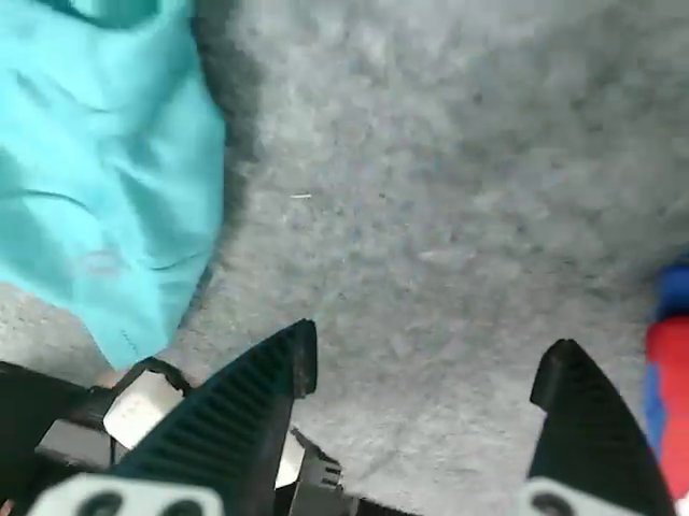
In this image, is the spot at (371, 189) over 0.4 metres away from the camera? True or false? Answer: False
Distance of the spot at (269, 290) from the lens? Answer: It's about 18.6 centimetres away.
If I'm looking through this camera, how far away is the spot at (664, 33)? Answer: Roughly 10.2 centimetres from the viewpoint.
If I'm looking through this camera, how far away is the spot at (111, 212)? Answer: Approximately 16.1 centimetres.
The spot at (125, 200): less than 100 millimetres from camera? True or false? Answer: False
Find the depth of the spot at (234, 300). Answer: Its depth is about 19.5 centimetres.
